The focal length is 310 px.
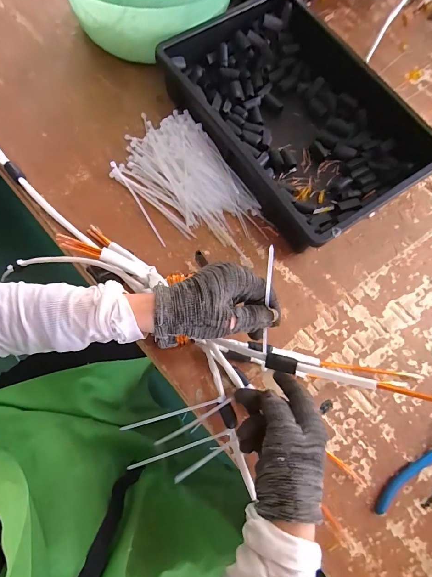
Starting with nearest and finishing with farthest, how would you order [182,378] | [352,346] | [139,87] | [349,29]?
[182,378]
[352,346]
[139,87]
[349,29]

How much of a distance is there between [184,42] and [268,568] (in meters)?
0.635

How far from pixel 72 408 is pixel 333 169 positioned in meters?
0.533

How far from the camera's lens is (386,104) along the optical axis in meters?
0.530

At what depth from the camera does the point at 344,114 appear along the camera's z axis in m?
0.535

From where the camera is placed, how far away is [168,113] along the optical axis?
0.491m

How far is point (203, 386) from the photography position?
374 mm

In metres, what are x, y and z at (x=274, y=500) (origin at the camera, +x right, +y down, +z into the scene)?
(0.047, 0.179, 0.242)

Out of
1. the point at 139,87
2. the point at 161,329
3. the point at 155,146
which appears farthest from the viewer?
the point at 139,87

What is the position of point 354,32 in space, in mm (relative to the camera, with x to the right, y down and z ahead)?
(232, -439, 644)

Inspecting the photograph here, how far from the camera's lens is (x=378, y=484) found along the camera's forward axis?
36.0 centimetres

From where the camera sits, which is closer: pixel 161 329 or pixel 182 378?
pixel 161 329

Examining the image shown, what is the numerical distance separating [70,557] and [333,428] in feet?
1.186

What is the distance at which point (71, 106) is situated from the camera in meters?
0.491

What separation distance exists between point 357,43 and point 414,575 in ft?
2.610

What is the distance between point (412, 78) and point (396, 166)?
0.676 feet

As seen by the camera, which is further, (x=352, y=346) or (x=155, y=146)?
(x=155, y=146)

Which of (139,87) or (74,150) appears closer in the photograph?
(74,150)

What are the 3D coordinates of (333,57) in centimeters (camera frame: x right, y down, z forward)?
(17.3, -34.9, 55.8)

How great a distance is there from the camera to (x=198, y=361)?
382 mm

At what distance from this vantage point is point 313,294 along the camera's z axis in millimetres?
444

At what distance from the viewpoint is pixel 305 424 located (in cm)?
28.3

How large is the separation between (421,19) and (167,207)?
1.940 ft
